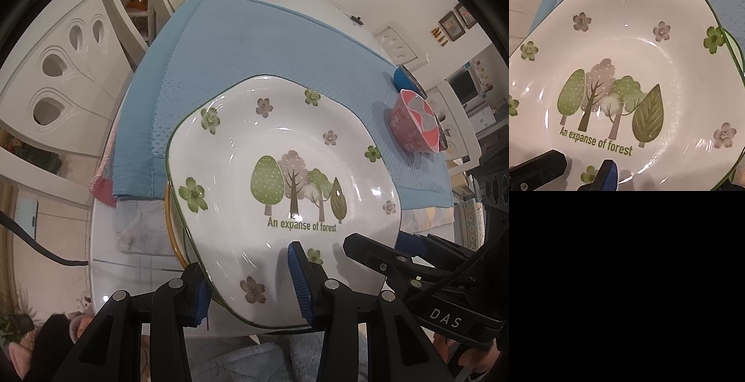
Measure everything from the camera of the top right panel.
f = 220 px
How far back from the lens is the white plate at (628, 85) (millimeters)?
145mm

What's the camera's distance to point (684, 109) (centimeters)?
12.2cm

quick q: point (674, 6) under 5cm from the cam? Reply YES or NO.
NO

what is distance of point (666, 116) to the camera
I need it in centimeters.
12.8cm

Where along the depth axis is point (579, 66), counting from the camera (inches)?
6.5in

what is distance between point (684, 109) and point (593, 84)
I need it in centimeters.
6.8cm

